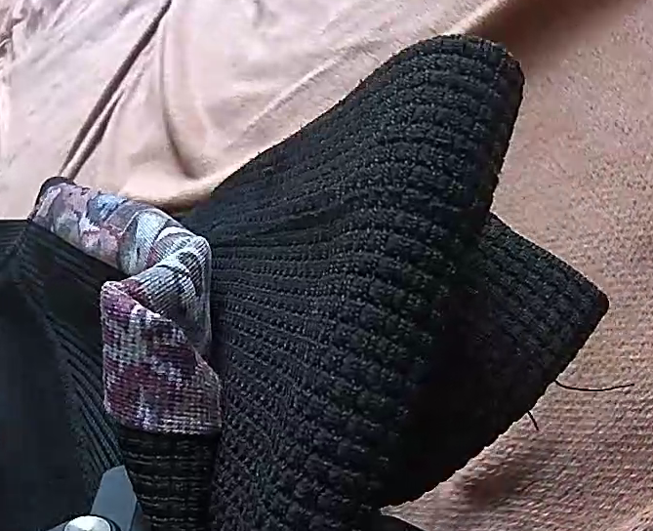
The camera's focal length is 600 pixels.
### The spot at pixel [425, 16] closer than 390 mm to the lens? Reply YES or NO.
YES

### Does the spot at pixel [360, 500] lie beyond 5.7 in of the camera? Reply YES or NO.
NO

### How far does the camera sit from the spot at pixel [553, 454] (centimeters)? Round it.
Around 13 cm.

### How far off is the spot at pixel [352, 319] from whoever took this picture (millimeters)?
75 mm, roughly.

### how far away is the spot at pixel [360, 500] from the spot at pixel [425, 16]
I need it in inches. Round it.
My estimate is 7 in.

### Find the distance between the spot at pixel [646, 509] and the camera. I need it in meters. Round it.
About 0.11 m.

